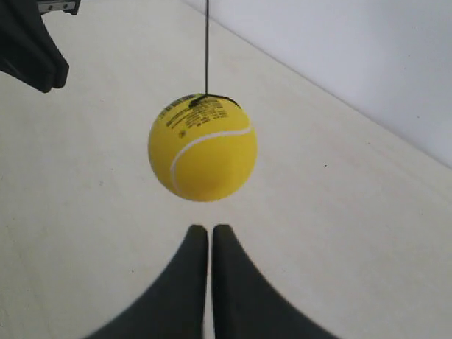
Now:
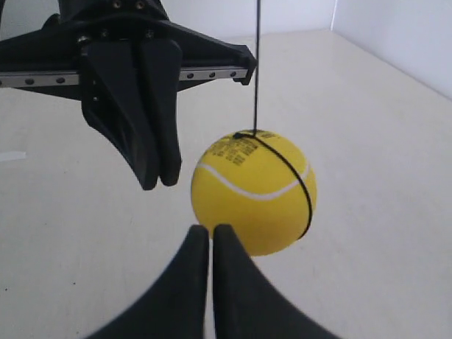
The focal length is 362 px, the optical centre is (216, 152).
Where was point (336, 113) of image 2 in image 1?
[187, 69]
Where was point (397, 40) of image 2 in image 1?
[230, 7]
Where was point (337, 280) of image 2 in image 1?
hidden
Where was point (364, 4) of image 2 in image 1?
out of view
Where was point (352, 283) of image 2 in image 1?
hidden
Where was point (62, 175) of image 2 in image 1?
out of view
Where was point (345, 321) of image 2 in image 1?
[204, 214]
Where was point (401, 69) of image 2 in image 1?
[236, 32]
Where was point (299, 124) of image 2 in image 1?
[157, 80]
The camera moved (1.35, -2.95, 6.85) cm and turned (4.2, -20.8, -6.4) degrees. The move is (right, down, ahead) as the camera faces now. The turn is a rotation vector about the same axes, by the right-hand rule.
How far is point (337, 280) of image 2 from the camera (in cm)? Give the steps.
In image 1: hidden, so can't triangulate
Depth by eye ~ 28.9 cm
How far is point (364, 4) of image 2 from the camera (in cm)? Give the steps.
In image 1: out of view, so can't triangulate
Depth by eye ~ 73.6 cm
